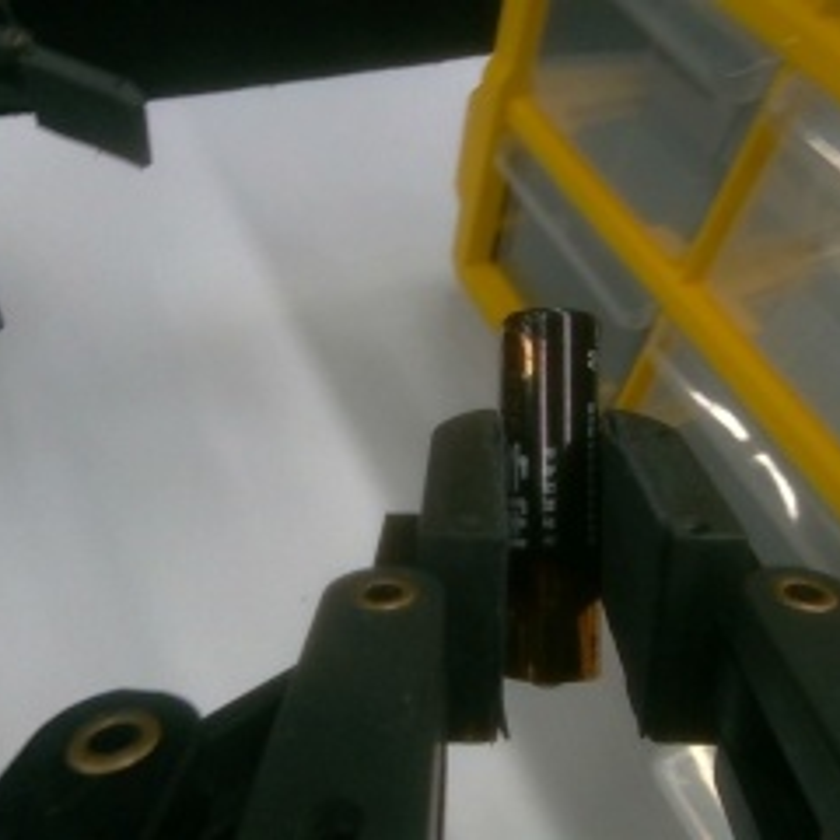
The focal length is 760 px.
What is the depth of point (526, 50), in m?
0.311
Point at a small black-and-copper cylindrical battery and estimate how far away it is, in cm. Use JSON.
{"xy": [547, 355], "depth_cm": 8.8}
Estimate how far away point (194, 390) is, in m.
0.355
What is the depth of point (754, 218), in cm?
24.1
